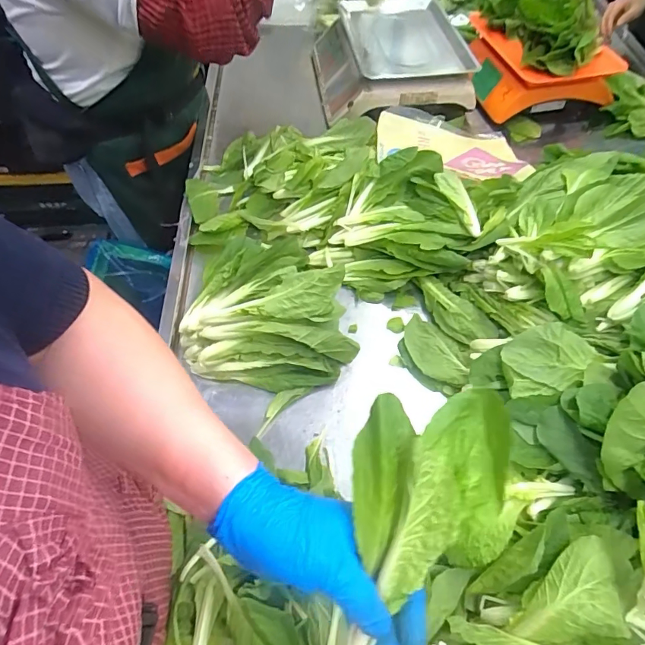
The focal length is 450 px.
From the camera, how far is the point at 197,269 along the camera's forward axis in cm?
74.1

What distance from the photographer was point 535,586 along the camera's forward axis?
1.354 ft

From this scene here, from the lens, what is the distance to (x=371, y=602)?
0.278 m

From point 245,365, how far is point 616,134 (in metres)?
0.915

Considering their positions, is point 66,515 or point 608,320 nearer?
point 66,515

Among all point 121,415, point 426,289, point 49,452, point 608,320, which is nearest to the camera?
point 49,452

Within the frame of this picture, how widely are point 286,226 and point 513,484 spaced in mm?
487

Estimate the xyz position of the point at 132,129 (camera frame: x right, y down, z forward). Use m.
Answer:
(-0.348, -0.355, 0.831)

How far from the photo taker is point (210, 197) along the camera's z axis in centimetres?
78.2

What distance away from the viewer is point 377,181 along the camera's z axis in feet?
2.256

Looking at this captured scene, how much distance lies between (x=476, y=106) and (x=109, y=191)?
77.5 centimetres

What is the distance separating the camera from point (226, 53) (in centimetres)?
64.3

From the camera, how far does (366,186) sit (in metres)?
0.698

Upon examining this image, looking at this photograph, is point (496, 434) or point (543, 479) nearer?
point (496, 434)

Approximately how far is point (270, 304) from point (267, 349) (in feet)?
0.204

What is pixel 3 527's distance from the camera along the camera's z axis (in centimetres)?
19.9

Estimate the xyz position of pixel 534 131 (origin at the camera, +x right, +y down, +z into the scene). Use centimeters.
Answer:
(43.7, -39.3, 89.5)

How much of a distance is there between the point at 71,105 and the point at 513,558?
944 mm

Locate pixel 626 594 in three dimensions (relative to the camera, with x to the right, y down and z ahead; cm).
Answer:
(26.4, 23.6, 38.2)

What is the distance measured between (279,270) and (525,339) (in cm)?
32.8

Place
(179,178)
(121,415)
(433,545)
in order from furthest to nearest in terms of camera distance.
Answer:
(179,178) → (121,415) → (433,545)

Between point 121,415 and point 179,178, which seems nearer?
point 121,415

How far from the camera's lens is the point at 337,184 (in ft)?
2.379
